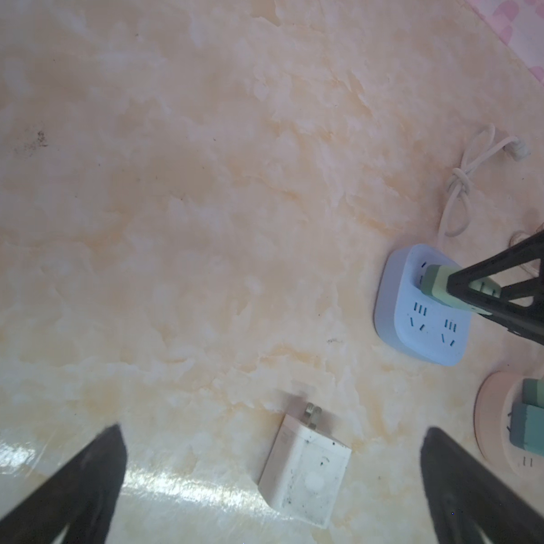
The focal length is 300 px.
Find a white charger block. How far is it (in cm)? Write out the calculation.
Pixel: (307, 463)
Edges: (268, 457), (340, 485)
Size in the image = √((340 - 268)² + (485 - 457)²) = 77 px
Physical size ≈ 5.8 cm
Distance = focal length × physical size / size in the image = 300 × 5.8 / 77 = 22.6 cm
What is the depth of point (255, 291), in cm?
25.6
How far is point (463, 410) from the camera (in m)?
0.337
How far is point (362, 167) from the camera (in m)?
0.314
